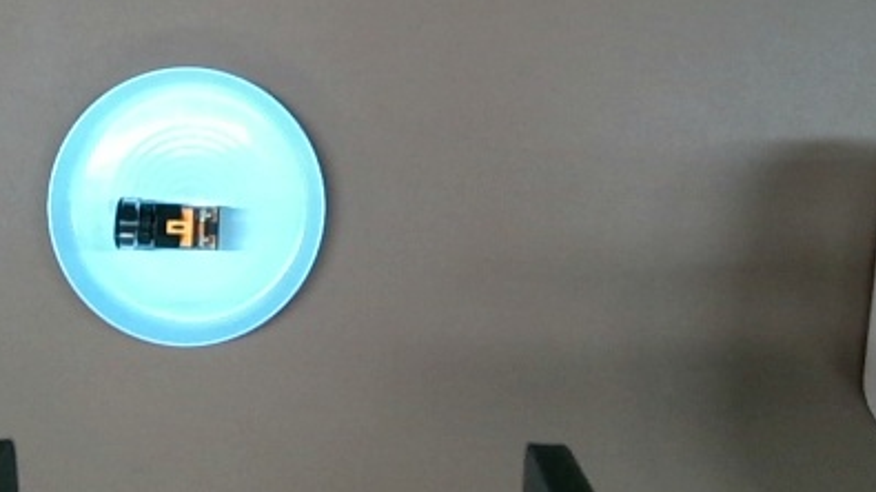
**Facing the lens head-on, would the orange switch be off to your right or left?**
right

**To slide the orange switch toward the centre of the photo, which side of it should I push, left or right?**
left

